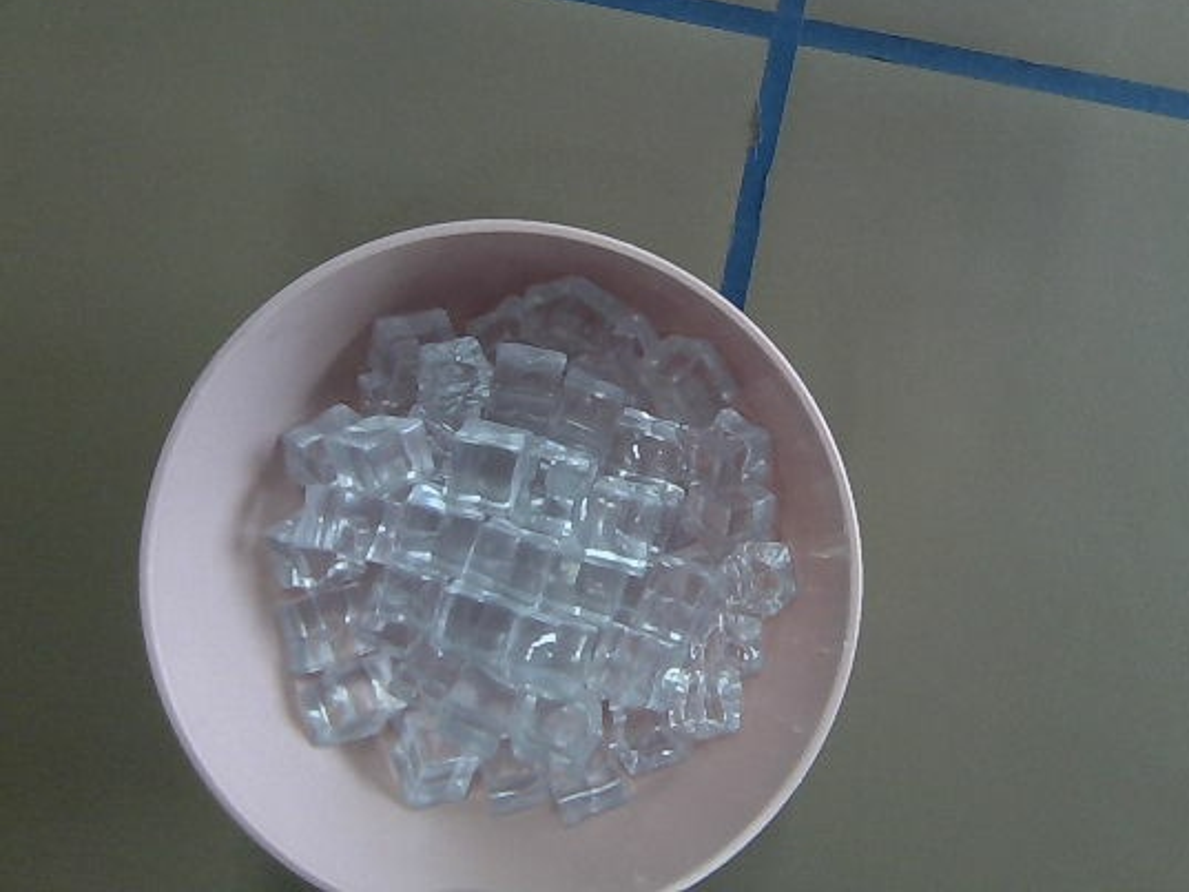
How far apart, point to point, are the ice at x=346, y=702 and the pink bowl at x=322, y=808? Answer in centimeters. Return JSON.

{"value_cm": 3.3}

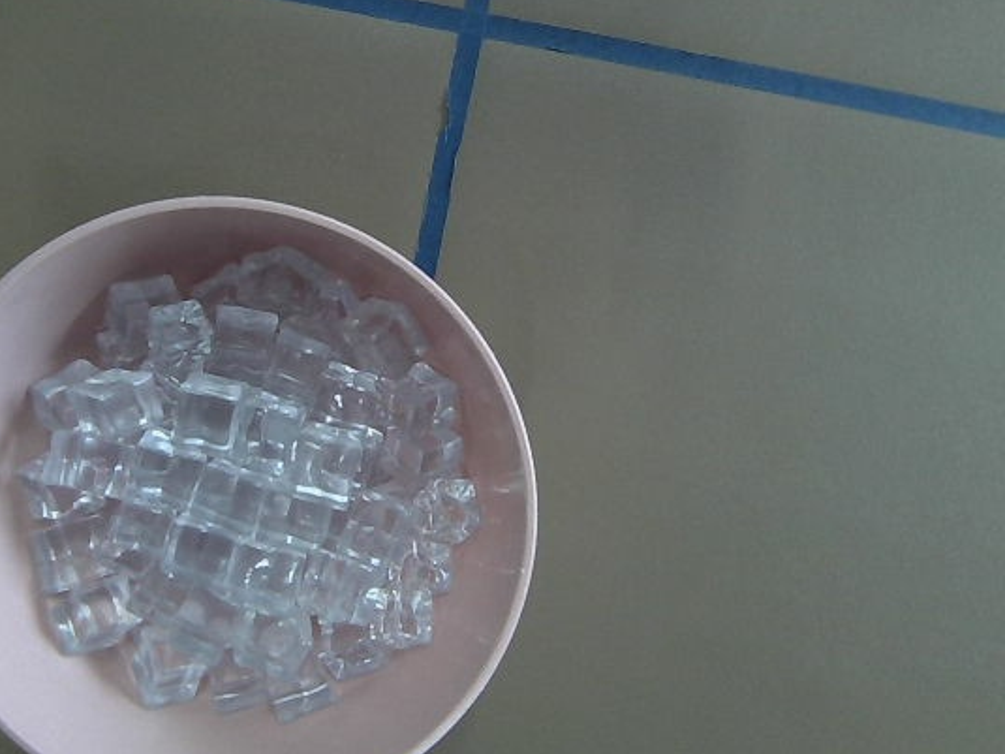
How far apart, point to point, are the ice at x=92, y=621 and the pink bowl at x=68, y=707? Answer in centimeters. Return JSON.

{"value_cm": 3.1}

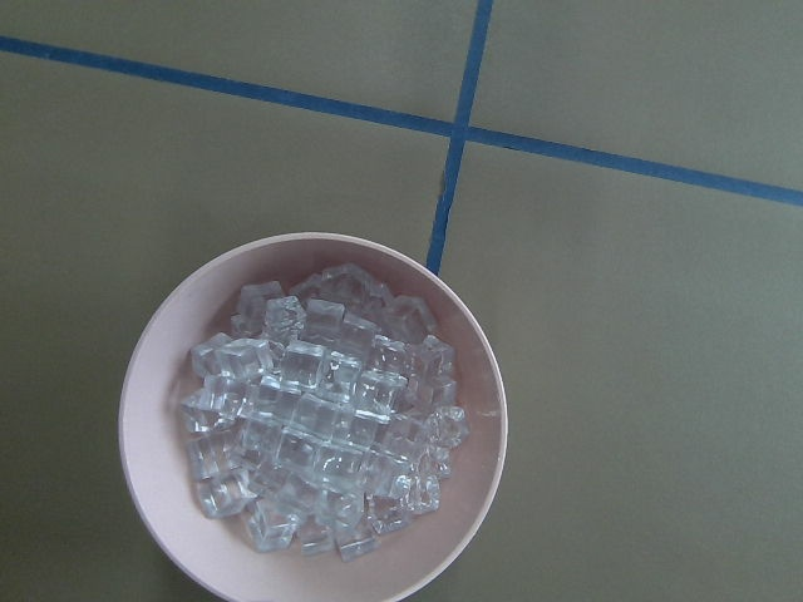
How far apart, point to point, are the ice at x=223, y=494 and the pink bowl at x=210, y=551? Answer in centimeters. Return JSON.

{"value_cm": 3.3}

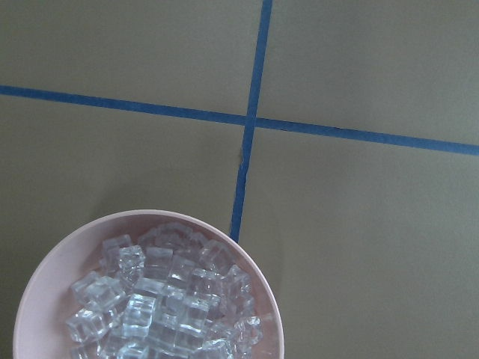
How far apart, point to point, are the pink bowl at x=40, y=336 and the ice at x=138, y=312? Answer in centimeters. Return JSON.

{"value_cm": 7.9}

